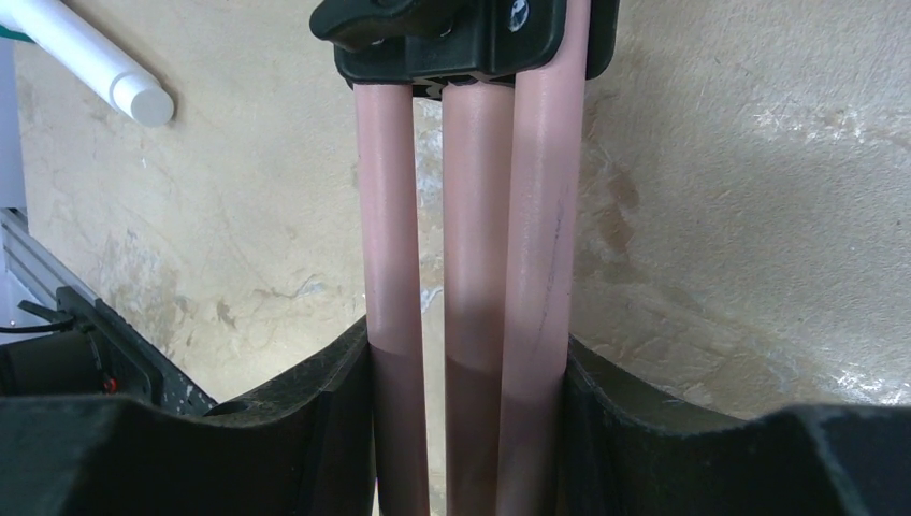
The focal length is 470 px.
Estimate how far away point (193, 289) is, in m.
0.316
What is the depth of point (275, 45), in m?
0.232
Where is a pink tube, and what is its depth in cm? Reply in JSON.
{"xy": [380, 99], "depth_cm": 9.7}
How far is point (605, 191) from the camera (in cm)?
15.0
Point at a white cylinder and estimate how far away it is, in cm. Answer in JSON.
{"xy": [112, 74], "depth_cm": 27.8}
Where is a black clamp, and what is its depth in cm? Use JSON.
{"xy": [425, 43], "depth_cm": 8.8}
